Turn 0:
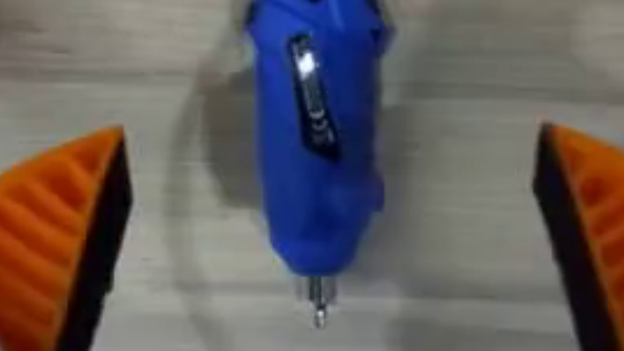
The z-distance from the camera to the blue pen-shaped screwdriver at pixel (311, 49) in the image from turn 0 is 31 cm.
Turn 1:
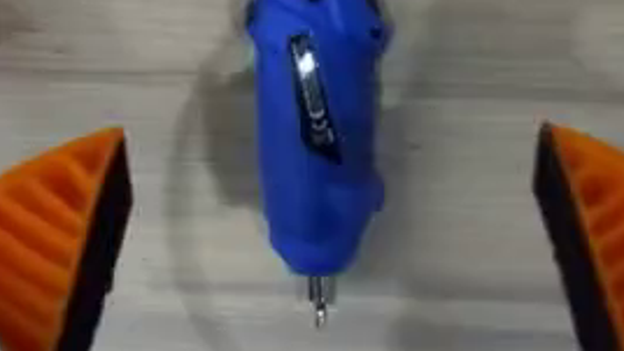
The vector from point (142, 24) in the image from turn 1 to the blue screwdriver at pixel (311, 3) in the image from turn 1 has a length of 8 cm.
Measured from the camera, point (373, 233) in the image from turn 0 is 37 cm away.
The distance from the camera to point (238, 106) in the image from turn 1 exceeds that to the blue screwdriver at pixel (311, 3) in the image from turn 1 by 5 cm.
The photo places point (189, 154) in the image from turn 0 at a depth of 37 cm.
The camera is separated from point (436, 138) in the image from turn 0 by 36 cm.
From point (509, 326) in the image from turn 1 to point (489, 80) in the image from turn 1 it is 11 cm.
